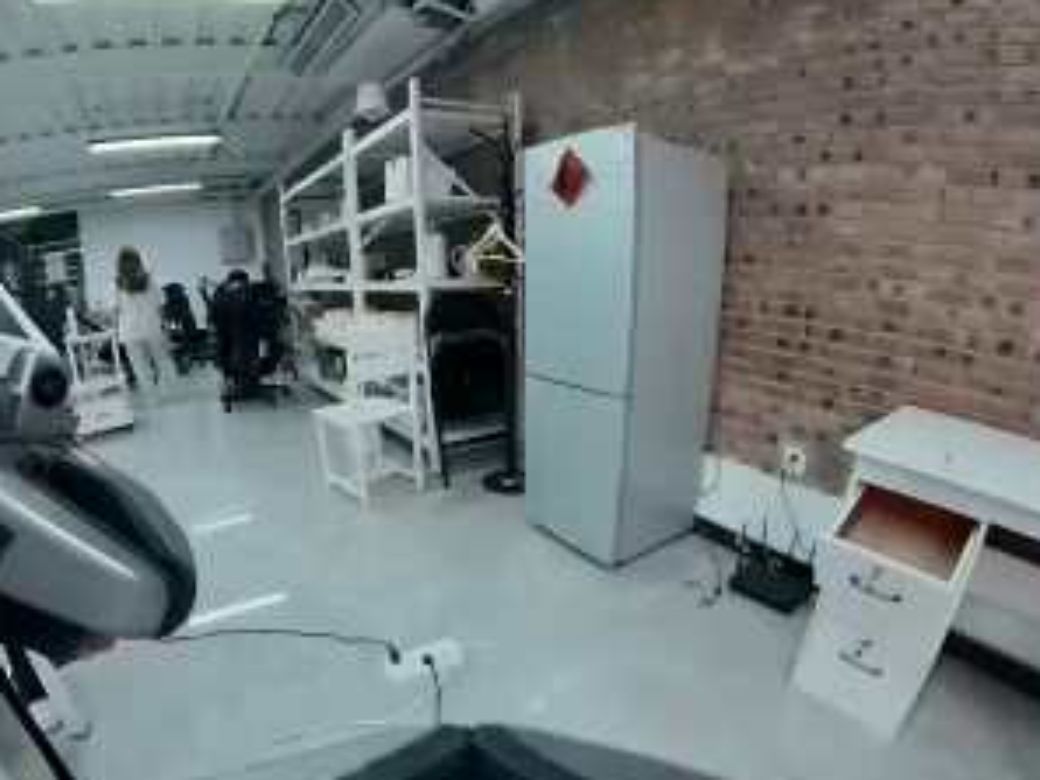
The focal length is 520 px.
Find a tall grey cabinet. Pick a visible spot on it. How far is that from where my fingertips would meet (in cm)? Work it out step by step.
Where the fingertips would meet: at (437, 714), depth ≈ 10.7 cm
Tall grey cabinet: at (614, 344), depth ≈ 168.6 cm
Ahead = object depth − fingertip depth = 168.6 − 10.7 = 157.9 cm
Right of the fingertips ≈ 48.4 cm
Down from the fingertips ≈ -45.9 cm
Distance = √(ahead² + right² + down²) = √(157.9² + 48.4² + (-45.9)²) = 171.4 cm
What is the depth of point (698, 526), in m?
2.209
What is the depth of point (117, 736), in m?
1.253
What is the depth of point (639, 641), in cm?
160.2
